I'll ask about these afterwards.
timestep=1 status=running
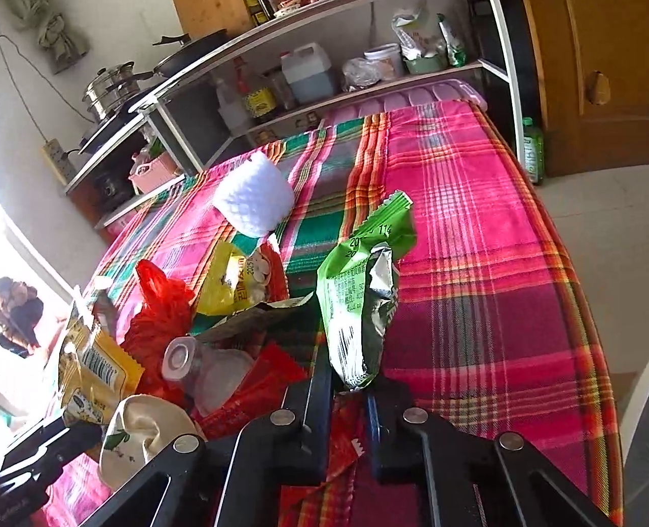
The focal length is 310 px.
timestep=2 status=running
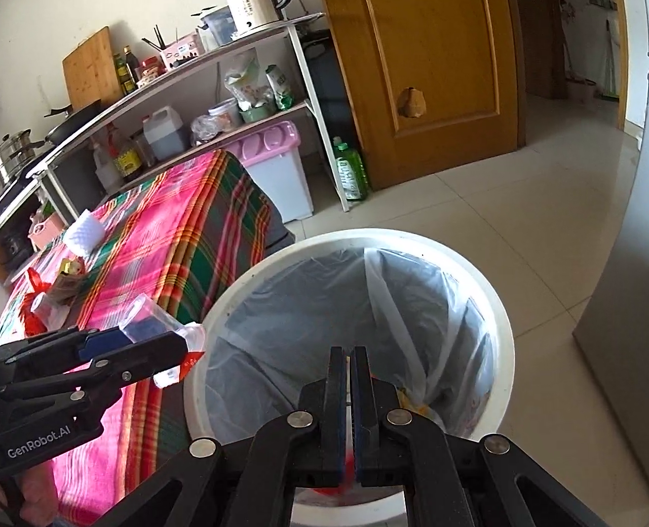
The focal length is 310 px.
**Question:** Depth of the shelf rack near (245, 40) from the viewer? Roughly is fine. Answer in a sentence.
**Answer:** Relative to the camera, the shelf rack near (245, 40) sits at a depth of 0.74 m.

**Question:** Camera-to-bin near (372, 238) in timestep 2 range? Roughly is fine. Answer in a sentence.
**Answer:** The range from the camera to the bin near (372, 238) in timestep 2 is 0.28 m.

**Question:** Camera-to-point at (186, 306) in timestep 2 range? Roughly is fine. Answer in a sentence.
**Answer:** The camera depth at the point at (186, 306) in timestep 2 is 0.25 m.

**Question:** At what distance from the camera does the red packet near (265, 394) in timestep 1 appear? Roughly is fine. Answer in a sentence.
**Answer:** The red packet near (265, 394) in timestep 1 sits 0.14 m from the camera.

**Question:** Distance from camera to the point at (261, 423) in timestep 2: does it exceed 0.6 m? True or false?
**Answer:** false

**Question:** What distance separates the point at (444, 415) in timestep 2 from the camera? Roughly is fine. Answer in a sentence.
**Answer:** Relative to the camera, the point at (444, 415) in timestep 2 sits at a depth of 0.27 m.

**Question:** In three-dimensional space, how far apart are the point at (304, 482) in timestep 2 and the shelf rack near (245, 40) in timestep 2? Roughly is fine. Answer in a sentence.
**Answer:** In the real scene, the point at (304, 482) in timestep 2 and the shelf rack near (245, 40) in timestep 2 are separated by 1.02 m, point to point.

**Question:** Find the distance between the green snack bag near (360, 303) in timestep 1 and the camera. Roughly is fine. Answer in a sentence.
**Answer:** The distance between the lens and the green snack bag near (360, 303) in timestep 1 is 0.09 m.

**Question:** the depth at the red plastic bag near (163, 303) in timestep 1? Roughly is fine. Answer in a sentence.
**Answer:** From where the picture was taken, the red plastic bag near (163, 303) in timestep 1 is about 0.18 m away.

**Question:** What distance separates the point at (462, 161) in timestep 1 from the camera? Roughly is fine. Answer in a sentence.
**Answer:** The estimated depth of the point at (462, 161) in timestep 1 from the camera is 0.23 m.

